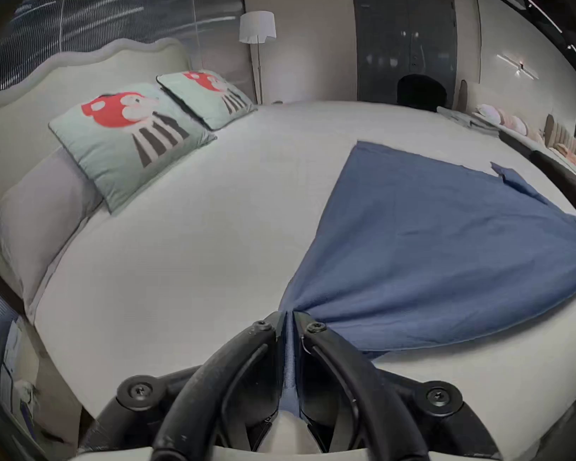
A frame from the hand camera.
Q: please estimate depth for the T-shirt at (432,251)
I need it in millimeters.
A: 183 mm.
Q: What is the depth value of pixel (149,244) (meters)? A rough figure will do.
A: 0.26 m.
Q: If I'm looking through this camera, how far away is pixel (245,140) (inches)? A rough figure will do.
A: 21 in.
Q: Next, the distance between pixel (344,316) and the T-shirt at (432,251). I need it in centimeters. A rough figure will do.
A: 13 cm.
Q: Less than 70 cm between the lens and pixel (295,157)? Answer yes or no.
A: Yes.
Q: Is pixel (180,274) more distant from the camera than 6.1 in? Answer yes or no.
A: Yes.
